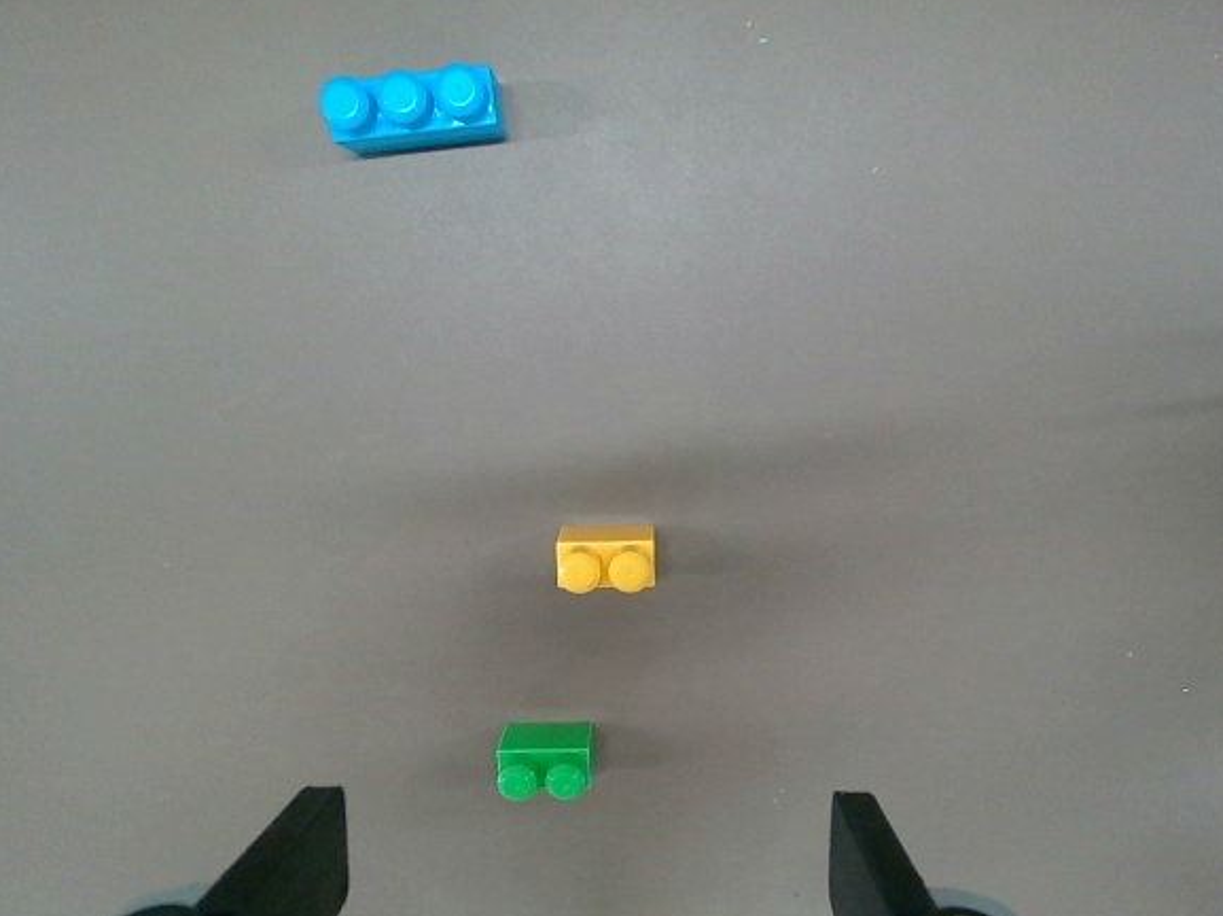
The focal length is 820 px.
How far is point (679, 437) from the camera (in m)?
0.538
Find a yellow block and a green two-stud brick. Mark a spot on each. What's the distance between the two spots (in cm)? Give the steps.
Yellow block: at (607, 560), depth ≈ 51.7 cm
Green two-stud brick: at (547, 760), depth ≈ 55.0 cm
Difference in the image plane ≈ 14.2 cm
Depth difference = 55.0 − 51.7 = 3.3 cm
Total distance = √(difference in the image plane² + depth difference²) = √(14.2² + 3.3²) = 14.6 cm
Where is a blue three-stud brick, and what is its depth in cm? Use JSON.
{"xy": [410, 104], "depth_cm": 44.3}
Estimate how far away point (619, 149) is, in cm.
49.6
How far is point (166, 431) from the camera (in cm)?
52.9
